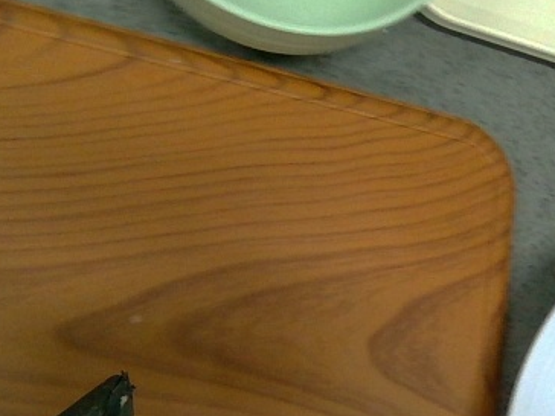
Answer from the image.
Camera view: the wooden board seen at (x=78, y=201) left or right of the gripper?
Confirmed: left.

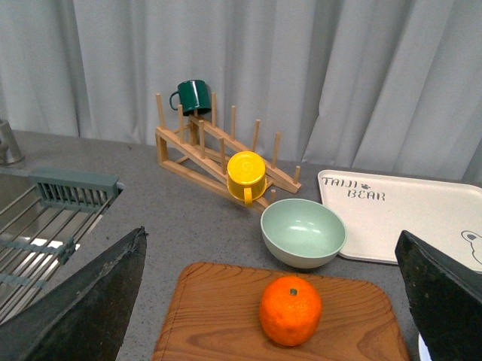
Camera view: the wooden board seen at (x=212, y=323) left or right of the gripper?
Confirmed: left.

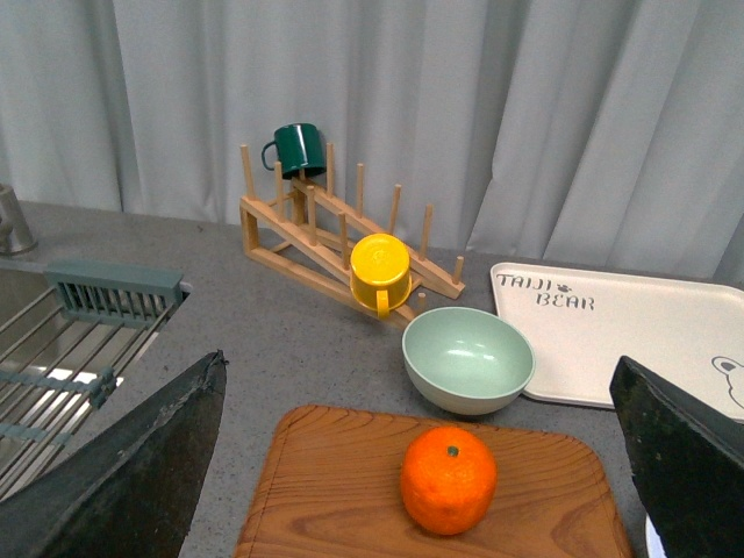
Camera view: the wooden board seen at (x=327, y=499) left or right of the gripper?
Confirmed: left.

